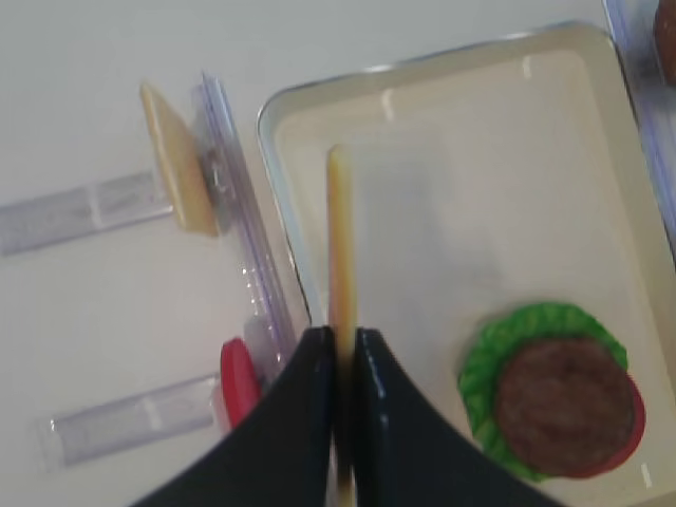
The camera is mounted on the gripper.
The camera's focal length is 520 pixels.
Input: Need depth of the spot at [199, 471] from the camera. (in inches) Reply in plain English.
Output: The depth of the spot at [199, 471] is 2.6 in.
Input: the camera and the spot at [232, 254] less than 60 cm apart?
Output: yep
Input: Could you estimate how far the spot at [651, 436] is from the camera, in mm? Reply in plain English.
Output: The spot at [651, 436] has a depth from the camera of 374 mm.
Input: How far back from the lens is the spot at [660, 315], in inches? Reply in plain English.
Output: The spot at [660, 315] is at a depth of 14.5 in.
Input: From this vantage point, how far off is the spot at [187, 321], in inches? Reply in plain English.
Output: The camera is separated from the spot at [187, 321] by 14.1 in.
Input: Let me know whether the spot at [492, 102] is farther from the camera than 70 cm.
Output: nope
